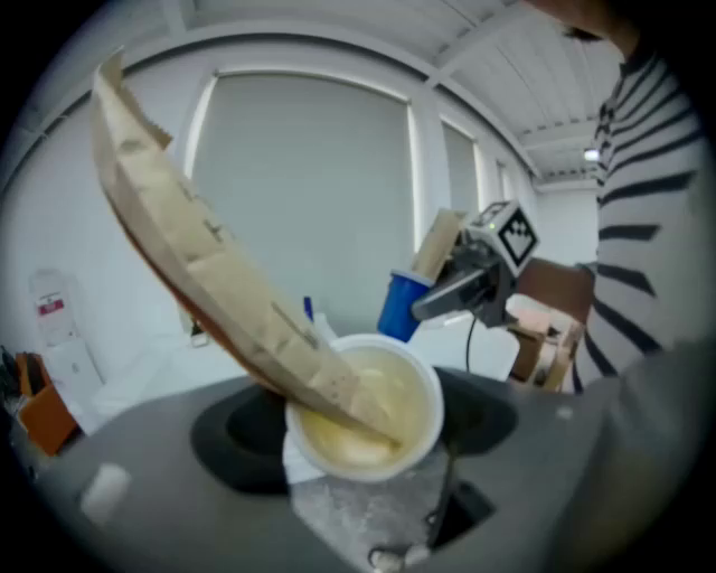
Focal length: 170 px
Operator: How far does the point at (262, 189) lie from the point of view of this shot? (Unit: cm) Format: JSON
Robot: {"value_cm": 78.1}
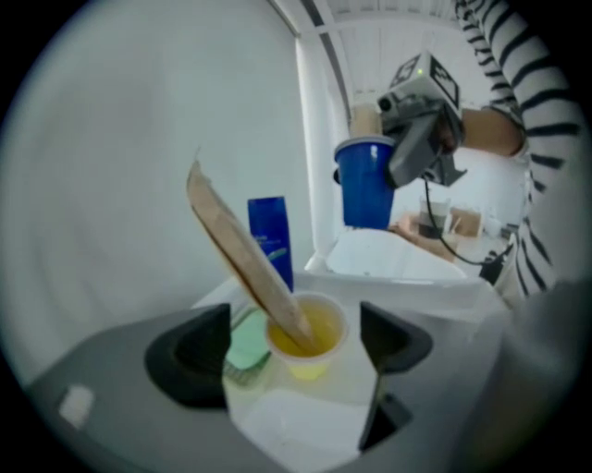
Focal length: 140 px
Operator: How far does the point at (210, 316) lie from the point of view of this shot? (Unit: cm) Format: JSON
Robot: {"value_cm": 5.5}
